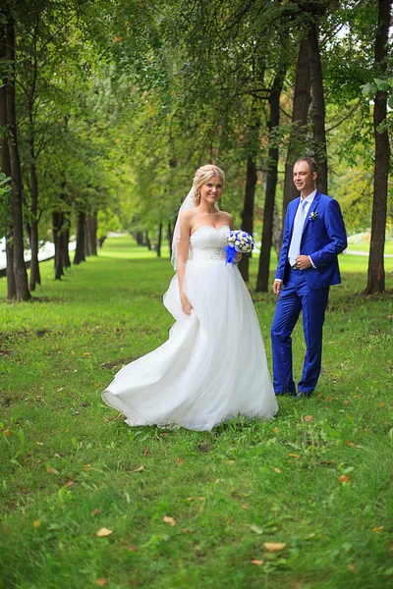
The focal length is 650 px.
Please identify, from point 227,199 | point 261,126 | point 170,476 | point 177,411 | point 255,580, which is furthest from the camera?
point 227,199

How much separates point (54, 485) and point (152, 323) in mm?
8356

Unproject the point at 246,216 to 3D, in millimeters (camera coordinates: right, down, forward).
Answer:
(1469, -2313, 19312)

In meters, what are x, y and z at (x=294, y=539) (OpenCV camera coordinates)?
(0.56, 1.41, 3.75)

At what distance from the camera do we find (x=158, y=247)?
2079 inches

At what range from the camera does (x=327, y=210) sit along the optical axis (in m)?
6.49

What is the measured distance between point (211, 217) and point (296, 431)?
7.17 feet

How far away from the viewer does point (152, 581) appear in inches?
137

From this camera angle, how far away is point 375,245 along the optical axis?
49.4 feet

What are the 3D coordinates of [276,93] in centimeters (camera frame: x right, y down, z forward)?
(203, -510, 1655)

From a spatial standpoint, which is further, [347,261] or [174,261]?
[347,261]

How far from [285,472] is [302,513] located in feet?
1.89

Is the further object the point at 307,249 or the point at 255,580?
the point at 307,249

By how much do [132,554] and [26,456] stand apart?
6.99 ft

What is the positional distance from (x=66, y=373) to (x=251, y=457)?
4.27 meters

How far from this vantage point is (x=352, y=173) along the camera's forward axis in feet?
86.7

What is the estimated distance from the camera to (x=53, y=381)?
8219 mm

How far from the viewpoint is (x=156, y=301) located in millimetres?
17531

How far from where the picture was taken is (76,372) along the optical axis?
874cm

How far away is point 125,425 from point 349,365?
11.6ft

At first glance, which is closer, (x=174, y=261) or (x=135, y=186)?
(x=174, y=261)

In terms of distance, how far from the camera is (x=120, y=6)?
44.3ft

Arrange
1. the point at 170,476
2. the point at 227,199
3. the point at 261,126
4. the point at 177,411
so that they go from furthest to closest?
the point at 227,199 > the point at 261,126 > the point at 177,411 > the point at 170,476
